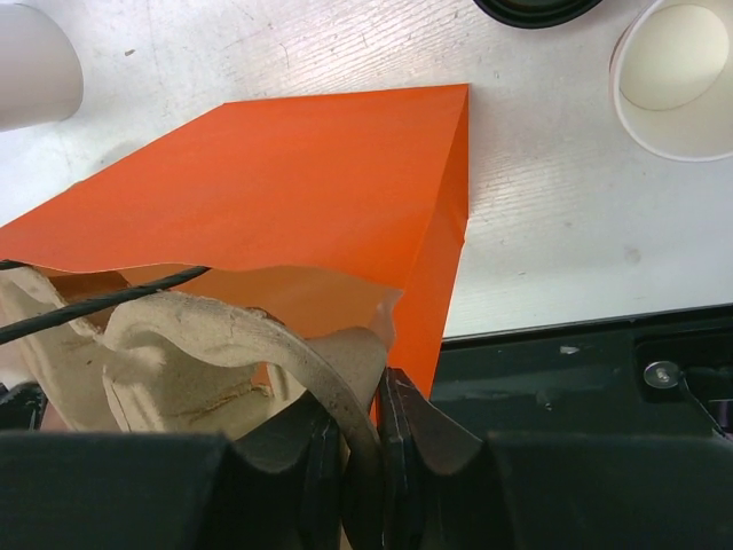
(1) From where the camera is, is point x=663, y=206 the more distant one compared to point x=521, y=23? Write 1 for yes and 0 for no.
Solution: 1
(2) Judging by depth only, is point x=73, y=67 nearer to the viewer than point x=345, y=493? Write 1 for yes and 0 for no.
Solution: 0
(3) Next, the distance between point x=597, y=125 and point x=688, y=179. Give it in cm. Tell me briefly.
Solution: Straight-line distance, point x=597, y=125 to point x=688, y=179: 8 centimeters.
(4) So how far is point x=345, y=493 from point x=521, y=23 (cm)? Use a full sentence.
Solution: Measured in 3D, the distance from point x=345, y=493 to point x=521, y=23 is 24 centimeters.
(5) For point x=597, y=125 and point x=50, y=38, whose distance to the camera is larger? Use a full sentence.
Solution: Between point x=50, y=38 and point x=597, y=125, the one that lies farther from the camera is point x=50, y=38.
